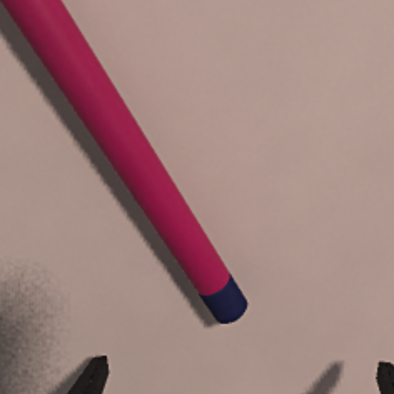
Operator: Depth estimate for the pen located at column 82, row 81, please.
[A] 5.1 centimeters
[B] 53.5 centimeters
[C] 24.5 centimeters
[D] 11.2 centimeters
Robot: D
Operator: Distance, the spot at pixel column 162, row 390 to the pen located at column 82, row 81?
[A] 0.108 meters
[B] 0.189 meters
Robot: A
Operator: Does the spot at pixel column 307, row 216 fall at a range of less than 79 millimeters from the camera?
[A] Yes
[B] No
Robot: B
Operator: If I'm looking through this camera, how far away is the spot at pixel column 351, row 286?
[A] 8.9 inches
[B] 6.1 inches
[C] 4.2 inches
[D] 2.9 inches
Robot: B
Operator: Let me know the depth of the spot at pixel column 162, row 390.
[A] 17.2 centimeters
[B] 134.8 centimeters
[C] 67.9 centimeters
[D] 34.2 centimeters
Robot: A
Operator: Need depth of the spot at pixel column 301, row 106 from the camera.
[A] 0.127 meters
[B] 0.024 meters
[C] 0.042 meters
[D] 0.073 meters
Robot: A
